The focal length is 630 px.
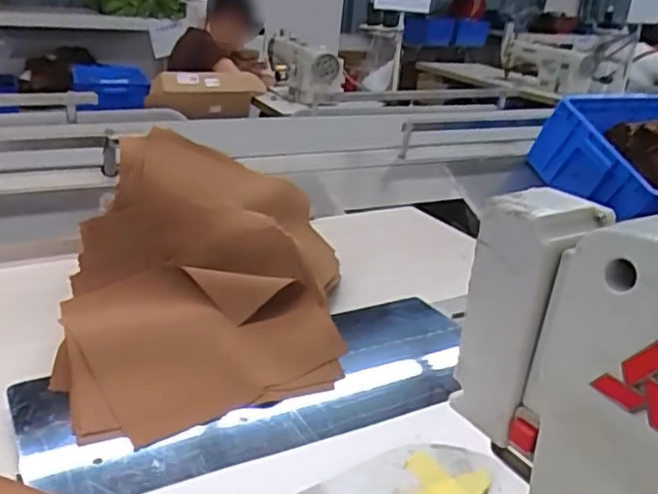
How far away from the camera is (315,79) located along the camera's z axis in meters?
2.668

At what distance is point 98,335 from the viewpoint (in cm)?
56.3

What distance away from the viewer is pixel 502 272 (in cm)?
31.5

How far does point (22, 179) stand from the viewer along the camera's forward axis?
1.122 m

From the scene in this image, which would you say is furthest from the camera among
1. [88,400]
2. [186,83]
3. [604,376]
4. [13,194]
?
[186,83]

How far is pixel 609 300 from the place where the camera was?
26.3 centimetres

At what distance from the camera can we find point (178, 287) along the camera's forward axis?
624mm

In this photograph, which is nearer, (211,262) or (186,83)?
(211,262)

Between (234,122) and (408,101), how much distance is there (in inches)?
26.59

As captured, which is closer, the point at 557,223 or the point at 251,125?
the point at 557,223

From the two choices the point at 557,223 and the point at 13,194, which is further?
the point at 13,194

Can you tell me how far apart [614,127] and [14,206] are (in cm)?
149.5

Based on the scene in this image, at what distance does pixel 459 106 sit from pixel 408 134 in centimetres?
81.4

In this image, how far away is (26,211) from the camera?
1.090m

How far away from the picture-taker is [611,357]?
0.867 ft

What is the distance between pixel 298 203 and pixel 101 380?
331 mm

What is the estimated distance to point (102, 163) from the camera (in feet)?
3.987

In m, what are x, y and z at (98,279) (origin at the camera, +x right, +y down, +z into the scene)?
(-0.242, 0.034, 0.643)

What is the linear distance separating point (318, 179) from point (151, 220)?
81.6cm

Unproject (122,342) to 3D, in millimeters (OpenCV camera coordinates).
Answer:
(-188, 87, 559)

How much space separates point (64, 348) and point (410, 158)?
1.213 metres

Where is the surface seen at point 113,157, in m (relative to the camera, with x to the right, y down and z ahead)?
(-0.430, -0.180, 1.228)

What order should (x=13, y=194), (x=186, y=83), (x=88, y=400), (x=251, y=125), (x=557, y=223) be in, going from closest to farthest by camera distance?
(x=557, y=223) < (x=88, y=400) < (x=13, y=194) < (x=251, y=125) < (x=186, y=83)
